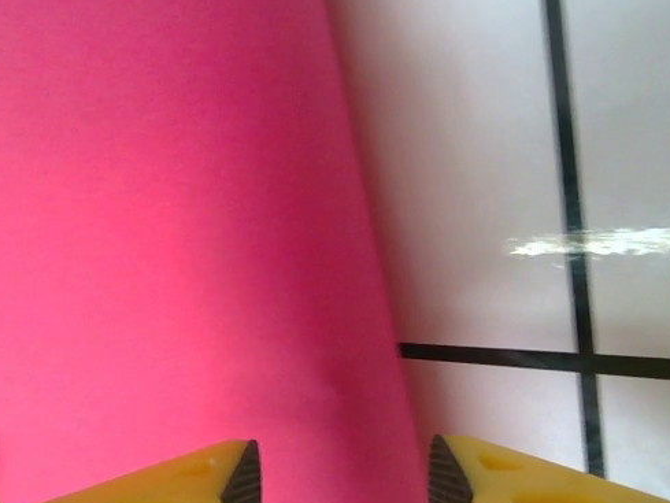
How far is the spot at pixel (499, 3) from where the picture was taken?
Roughly 11.2 centimetres.
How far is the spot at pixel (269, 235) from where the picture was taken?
Roughly 10.7 centimetres.
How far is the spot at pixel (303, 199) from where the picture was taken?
Roughly 11.0 centimetres.
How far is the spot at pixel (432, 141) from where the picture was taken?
Roughly 12.6 centimetres.
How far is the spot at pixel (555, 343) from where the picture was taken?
Roughly 11.1 centimetres.
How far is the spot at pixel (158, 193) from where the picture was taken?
Roughly 10.3 centimetres.
